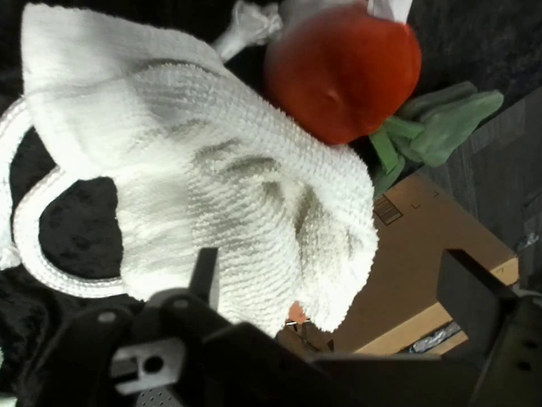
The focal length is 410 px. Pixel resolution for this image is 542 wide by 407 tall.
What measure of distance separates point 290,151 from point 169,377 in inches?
4.76

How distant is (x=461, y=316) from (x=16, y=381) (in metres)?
0.34

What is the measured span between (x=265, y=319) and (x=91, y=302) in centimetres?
14.0

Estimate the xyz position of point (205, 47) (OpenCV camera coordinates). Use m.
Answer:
(-0.030, -0.071, 0.187)

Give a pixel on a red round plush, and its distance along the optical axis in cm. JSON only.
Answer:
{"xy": [341, 74], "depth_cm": 18.7}

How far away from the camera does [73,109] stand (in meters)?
0.19

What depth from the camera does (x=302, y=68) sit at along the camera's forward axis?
0.19m

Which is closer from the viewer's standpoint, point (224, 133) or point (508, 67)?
point (224, 133)

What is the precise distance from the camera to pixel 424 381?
9.0cm

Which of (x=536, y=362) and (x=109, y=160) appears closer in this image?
(x=536, y=362)

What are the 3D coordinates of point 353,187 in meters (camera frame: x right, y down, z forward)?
(0.044, -0.009, 0.224)

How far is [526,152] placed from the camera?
6.599 ft

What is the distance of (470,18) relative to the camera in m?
0.28

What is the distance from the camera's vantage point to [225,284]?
0.25 meters

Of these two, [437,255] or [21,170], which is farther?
[437,255]

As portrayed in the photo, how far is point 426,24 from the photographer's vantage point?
26.7 cm

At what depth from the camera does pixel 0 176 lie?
22.6 centimetres

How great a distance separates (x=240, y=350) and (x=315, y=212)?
147mm
